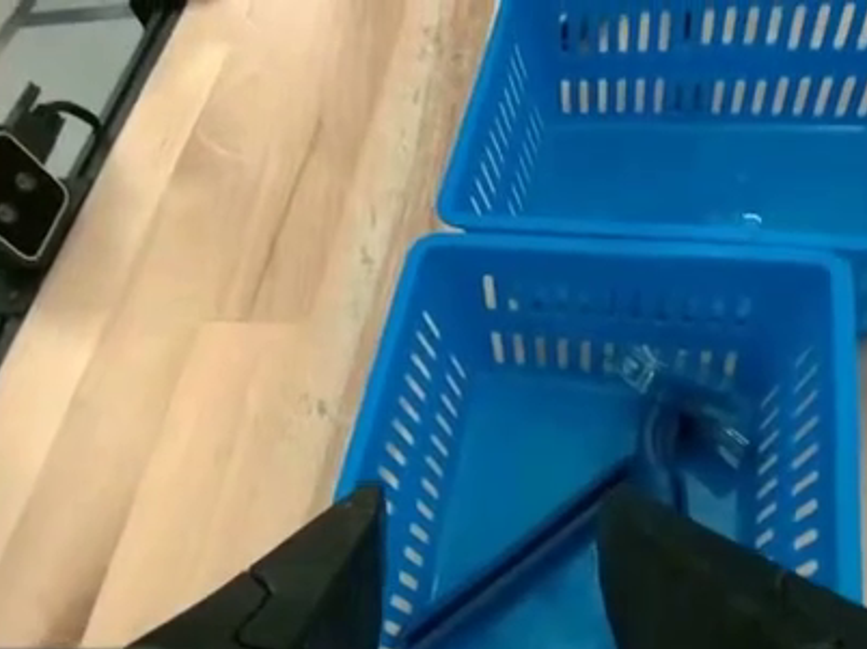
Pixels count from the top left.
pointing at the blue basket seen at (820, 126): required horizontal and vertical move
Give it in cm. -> right 13.4, up 5.8
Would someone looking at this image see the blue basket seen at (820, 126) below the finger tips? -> no
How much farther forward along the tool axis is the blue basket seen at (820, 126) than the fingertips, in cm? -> 17.2
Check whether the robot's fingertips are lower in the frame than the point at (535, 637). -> no
